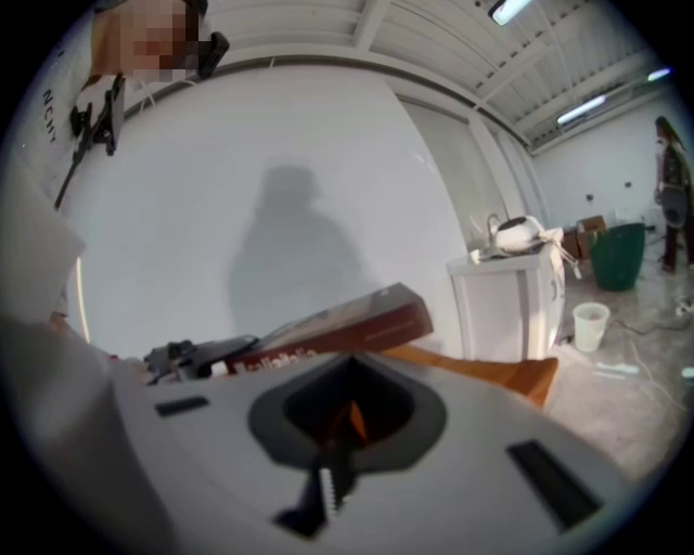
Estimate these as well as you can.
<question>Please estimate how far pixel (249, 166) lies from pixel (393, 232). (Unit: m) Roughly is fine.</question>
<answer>~0.80 meters</answer>
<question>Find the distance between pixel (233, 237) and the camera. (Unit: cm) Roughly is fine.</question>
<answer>~62 centimeters</answer>
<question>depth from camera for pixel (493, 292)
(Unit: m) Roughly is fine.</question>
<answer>~0.66 meters</answer>
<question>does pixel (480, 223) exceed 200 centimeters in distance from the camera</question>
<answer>no</answer>
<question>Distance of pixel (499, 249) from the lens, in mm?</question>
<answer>~631 millimeters</answer>
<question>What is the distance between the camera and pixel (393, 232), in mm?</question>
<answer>~813 millimeters</answer>
